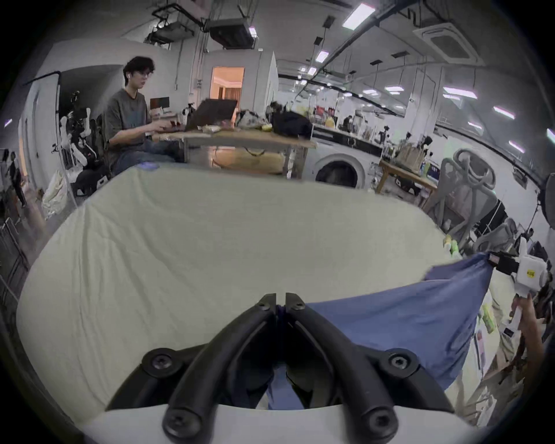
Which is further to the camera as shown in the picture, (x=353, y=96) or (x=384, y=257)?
(x=353, y=96)

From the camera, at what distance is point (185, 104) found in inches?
146.57

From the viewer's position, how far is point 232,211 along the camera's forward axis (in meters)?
0.51

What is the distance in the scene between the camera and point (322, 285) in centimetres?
34.9

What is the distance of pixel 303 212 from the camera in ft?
1.91

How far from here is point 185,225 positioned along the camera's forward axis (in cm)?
41.9

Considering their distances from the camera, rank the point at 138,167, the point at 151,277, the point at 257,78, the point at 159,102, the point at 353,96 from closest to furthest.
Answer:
1. the point at 151,277
2. the point at 138,167
3. the point at 159,102
4. the point at 257,78
5. the point at 353,96

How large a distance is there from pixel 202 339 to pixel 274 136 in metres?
0.98

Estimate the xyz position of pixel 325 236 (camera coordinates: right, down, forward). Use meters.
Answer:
(0.146, 0.043, 0.491)

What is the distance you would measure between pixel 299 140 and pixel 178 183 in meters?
0.72

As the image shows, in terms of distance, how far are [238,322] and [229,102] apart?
1.37 m

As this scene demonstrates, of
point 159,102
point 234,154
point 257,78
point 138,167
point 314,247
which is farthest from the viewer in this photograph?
point 257,78

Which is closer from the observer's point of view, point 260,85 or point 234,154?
point 234,154

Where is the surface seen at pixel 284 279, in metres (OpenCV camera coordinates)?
(0.015, 0.125, 0.349)

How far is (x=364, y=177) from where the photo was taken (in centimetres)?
116.2

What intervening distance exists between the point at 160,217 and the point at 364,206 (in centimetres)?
83.5

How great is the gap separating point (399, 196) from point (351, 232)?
332.5 centimetres

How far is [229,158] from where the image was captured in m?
1.38

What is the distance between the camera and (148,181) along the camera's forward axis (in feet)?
1.89

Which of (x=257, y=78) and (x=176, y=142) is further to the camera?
(x=257, y=78)

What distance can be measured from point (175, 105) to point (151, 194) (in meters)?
5.47

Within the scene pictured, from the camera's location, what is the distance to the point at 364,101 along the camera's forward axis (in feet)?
18.13

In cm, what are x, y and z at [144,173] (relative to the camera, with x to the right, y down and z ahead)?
(-66.7, -24.4, 62.7)
